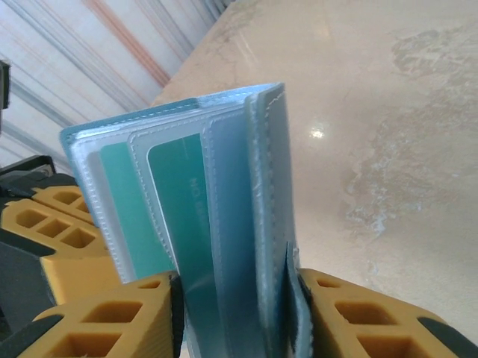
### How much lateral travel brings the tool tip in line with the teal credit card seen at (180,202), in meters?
Left by 0.017 meters.

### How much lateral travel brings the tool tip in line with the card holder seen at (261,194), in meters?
Right by 0.005 meters.

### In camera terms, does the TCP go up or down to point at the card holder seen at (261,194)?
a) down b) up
b) up

